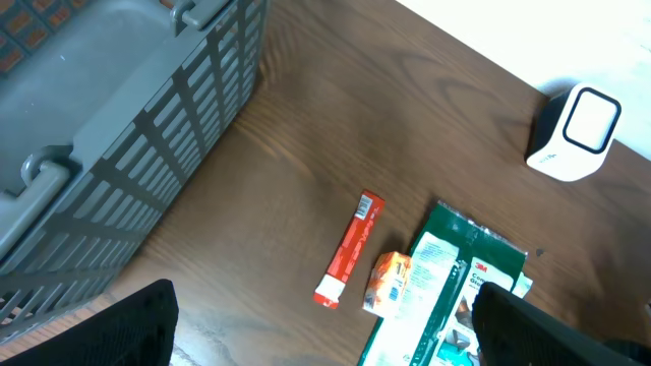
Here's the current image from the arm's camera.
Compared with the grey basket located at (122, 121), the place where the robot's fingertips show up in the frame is lower.
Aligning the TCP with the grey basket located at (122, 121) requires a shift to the left.
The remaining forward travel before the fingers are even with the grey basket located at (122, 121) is 11.8 centimeters.
